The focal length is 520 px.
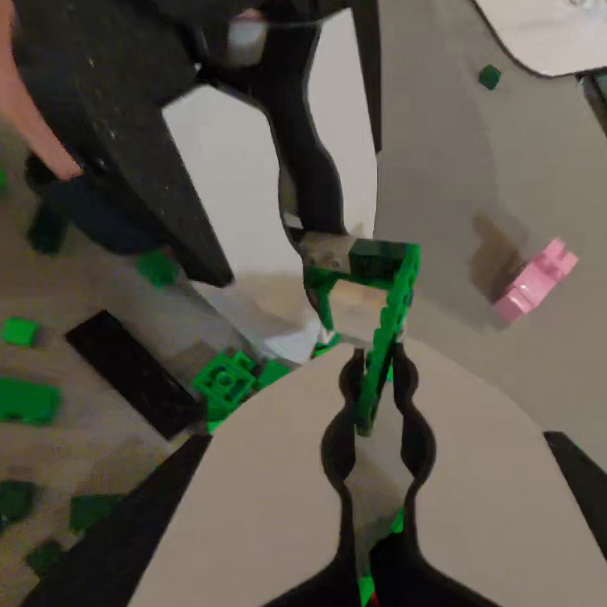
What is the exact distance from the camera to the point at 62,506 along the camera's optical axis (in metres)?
0.165

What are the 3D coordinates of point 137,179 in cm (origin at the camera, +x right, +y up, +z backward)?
(-3.0, 2.2, -10.9)

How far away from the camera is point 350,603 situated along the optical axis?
6.26 inches

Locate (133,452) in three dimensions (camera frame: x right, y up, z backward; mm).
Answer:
(-54, -51, -176)

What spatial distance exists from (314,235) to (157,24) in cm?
7.1

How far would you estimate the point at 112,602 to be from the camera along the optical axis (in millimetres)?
66

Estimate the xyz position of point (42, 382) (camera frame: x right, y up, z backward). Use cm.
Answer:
(-8.1, -2.7, -18.0)

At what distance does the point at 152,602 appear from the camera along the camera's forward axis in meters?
0.065

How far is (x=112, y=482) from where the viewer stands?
17.1 centimetres

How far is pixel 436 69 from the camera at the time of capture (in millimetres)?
306

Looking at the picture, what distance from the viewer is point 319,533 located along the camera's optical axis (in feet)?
0.236

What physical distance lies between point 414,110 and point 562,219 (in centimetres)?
10.1

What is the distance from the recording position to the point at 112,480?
0.171 metres

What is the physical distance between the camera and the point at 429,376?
10.7cm
